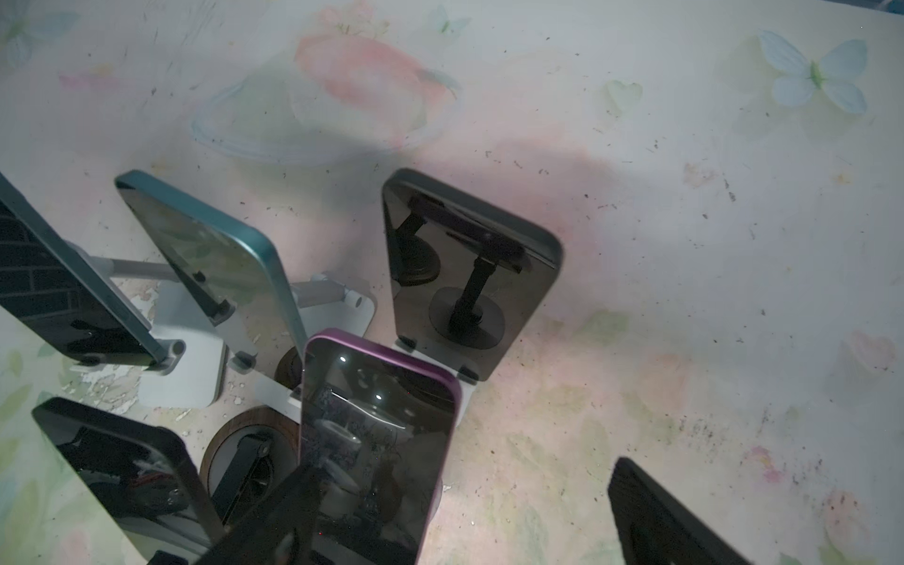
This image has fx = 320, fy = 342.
the phone at x=130, y=460 left/right of gripper:
left
the phone at x=130, y=460 forward offset from the jaw tips along the gripper's axis (cm):
3.7
